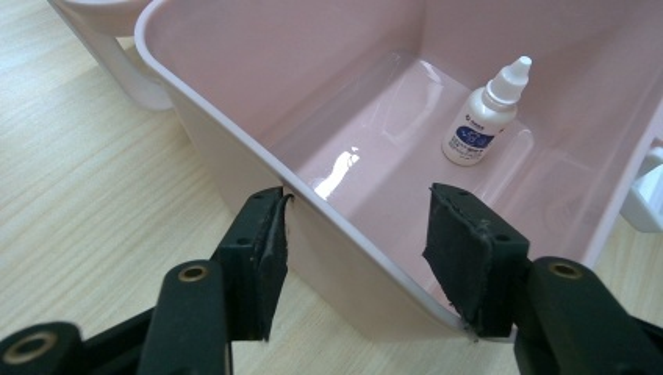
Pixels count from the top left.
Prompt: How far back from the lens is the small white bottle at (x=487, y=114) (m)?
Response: 0.209

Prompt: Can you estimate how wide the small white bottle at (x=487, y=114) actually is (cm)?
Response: 2.9

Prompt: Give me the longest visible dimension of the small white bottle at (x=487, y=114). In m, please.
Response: 0.081

